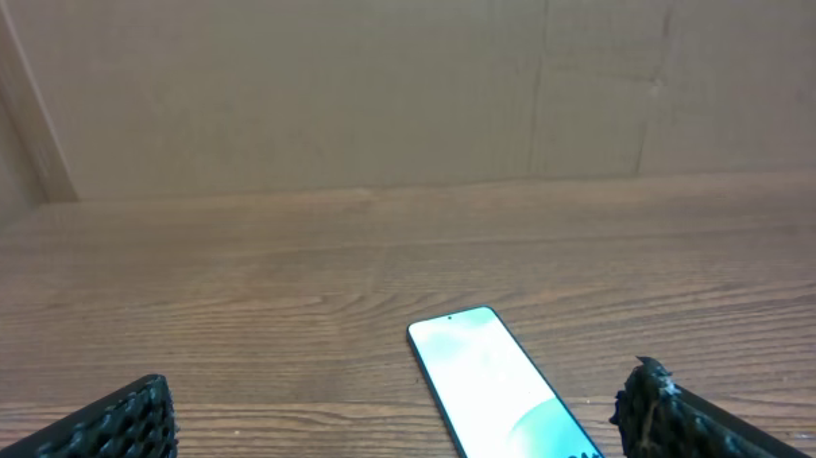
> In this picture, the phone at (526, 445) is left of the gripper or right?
right
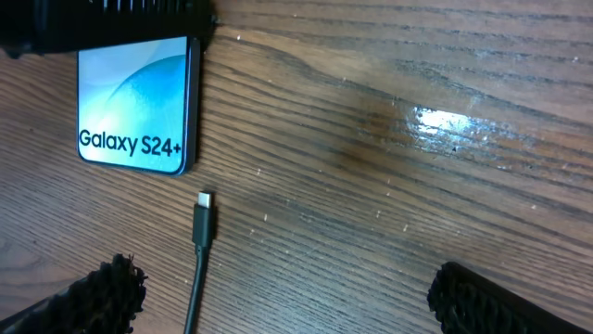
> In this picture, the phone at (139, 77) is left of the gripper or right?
left
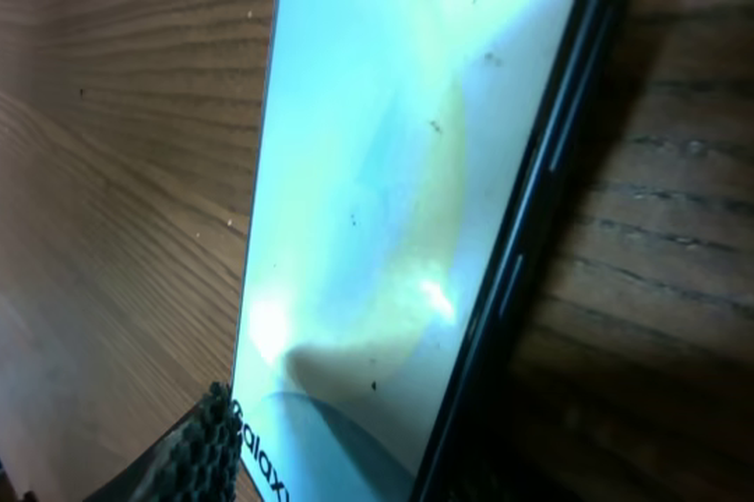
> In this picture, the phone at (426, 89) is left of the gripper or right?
right
